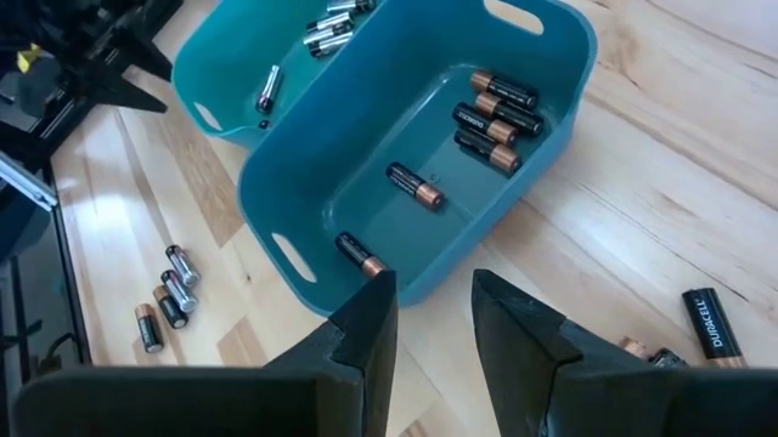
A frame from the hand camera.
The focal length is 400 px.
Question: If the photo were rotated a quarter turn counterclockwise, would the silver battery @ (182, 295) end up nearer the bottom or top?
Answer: bottom

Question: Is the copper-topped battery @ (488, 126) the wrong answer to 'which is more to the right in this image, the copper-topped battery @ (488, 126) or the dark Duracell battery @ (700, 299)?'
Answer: yes

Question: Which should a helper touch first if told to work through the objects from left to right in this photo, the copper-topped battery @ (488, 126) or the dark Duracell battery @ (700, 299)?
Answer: the copper-topped battery

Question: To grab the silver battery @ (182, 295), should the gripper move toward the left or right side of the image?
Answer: left

